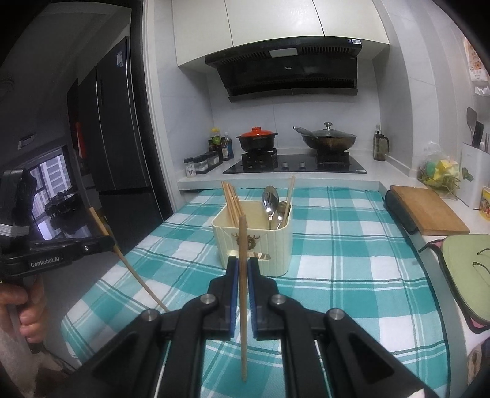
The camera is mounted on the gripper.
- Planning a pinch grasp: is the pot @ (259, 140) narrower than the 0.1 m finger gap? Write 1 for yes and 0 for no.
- 0
